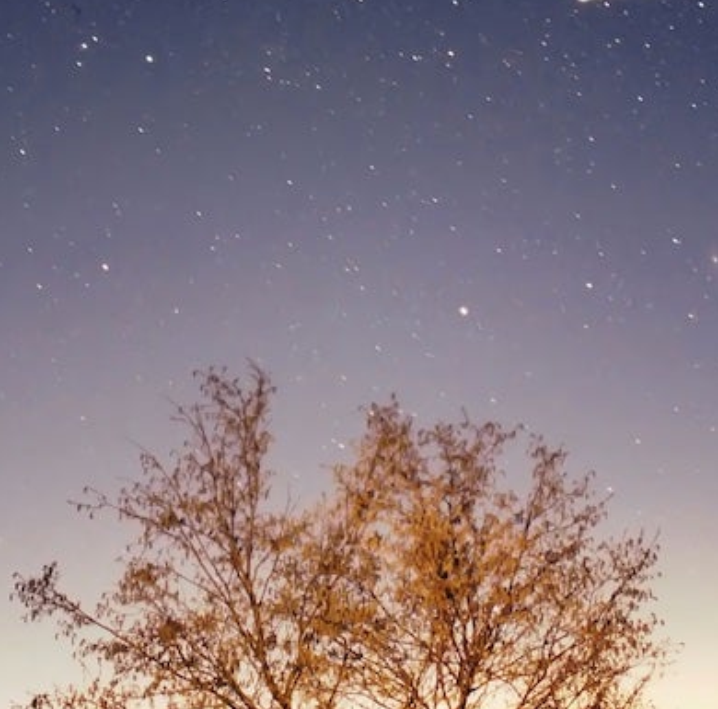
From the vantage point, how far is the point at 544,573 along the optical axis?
13071mm

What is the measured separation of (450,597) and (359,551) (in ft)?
4.49

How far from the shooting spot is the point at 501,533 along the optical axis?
13292 millimetres

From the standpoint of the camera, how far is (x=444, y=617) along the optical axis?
41.4 feet

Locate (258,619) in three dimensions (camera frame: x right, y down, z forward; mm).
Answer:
(-1319, 3555, 12658)

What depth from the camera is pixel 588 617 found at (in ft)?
41.7

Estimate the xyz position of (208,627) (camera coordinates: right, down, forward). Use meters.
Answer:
(-1.93, 3.57, 12.39)

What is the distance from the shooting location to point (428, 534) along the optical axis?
43.1 feet

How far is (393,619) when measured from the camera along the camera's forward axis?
12663 millimetres

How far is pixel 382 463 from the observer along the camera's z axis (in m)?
13.8

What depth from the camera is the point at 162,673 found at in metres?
12.1

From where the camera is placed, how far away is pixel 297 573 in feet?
42.2

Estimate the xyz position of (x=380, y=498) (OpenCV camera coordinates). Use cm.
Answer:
(31, 208, 1348)
